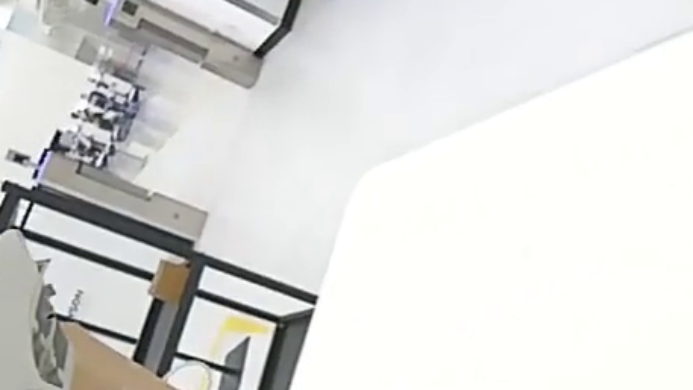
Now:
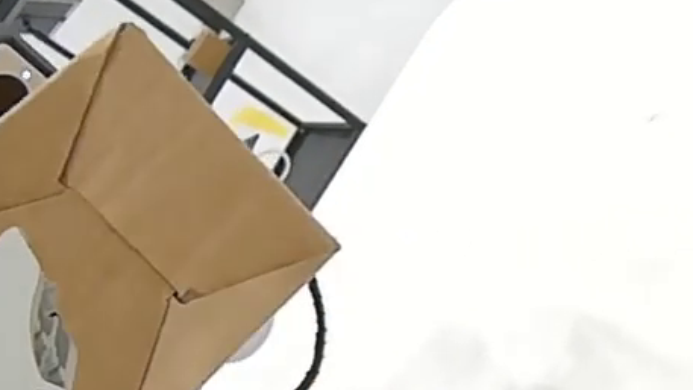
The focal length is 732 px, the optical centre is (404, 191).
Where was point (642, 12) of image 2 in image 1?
[501, 146]
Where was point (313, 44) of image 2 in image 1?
[281, 236]
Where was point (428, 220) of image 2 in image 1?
[377, 382]
